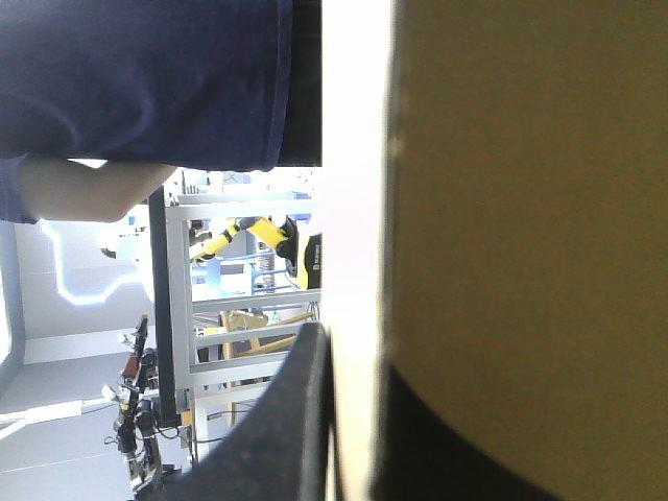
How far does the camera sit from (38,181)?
73.8 cm

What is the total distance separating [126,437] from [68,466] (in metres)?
1.627

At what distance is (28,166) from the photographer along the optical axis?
0.733 metres

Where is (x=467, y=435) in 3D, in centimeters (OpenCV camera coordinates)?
(1.8, 2.8, 7.0)

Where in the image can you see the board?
(522, 209)

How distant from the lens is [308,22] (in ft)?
2.458

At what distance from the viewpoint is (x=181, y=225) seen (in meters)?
1.812

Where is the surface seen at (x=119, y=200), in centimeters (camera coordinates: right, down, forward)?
(-33.3, -3.8, 82.1)

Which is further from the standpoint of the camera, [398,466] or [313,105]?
[313,105]

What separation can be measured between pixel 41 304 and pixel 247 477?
5.715m

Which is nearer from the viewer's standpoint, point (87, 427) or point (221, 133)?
point (221, 133)

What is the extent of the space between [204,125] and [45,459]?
11.935 feet

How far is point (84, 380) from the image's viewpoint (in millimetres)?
4670

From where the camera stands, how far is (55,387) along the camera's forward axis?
4.633 m

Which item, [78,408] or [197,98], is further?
[78,408]

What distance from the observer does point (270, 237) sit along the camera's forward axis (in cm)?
401.2

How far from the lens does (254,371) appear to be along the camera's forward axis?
8.057ft

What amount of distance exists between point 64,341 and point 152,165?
499.6 cm
